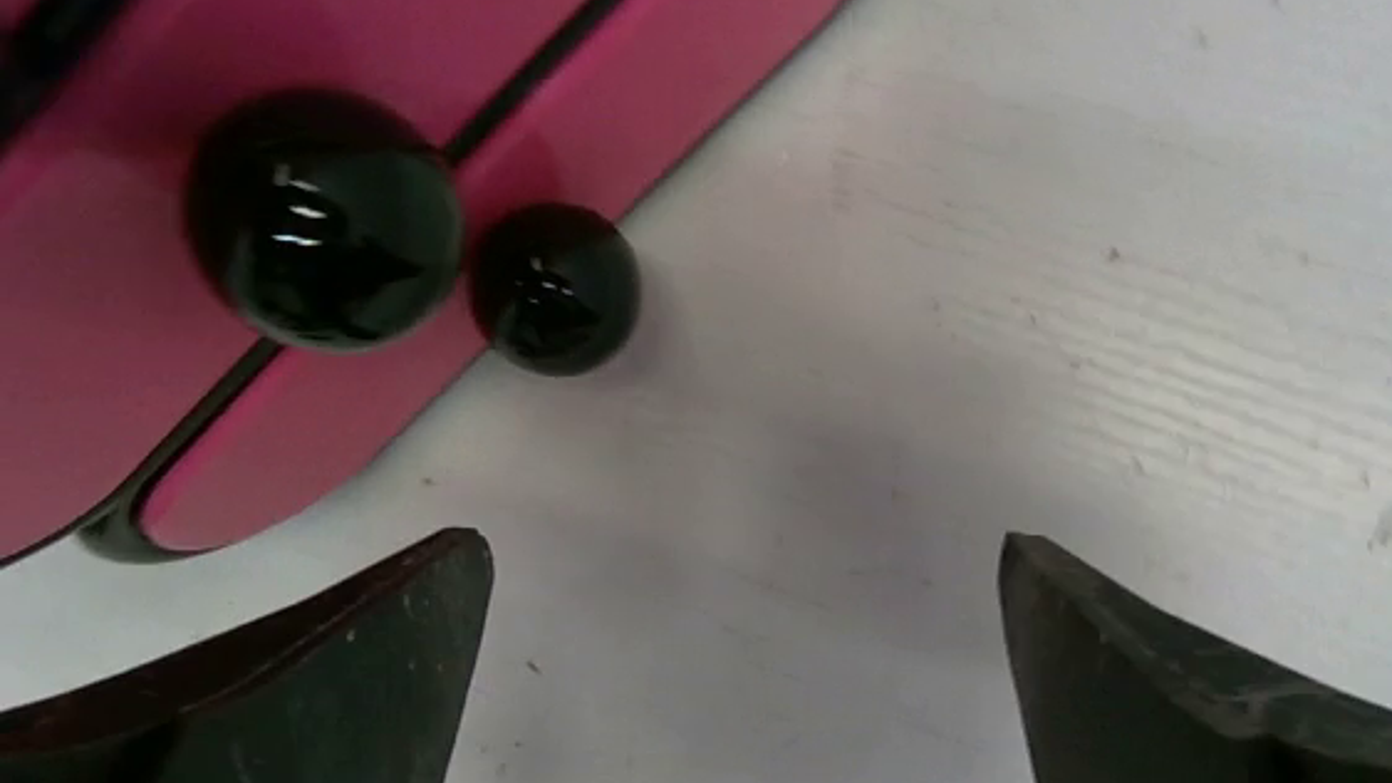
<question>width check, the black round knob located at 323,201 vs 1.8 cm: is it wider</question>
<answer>yes</answer>
